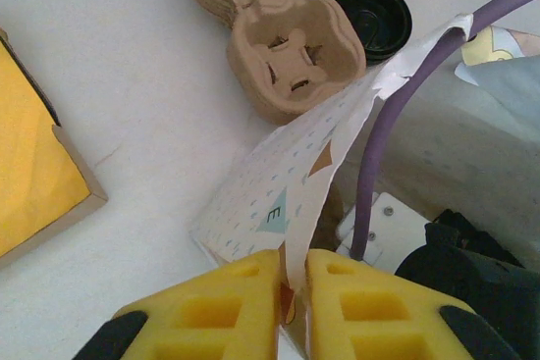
Input: How far to the side of the end effector does the black lid lie? Give it in metres. Format: JSON Positive means right.
Output: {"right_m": 0.097}
Input: Approach-axis distance from fingertips to the black lid, please. Give it in metres. Format: JSON
Output: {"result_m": 0.365}
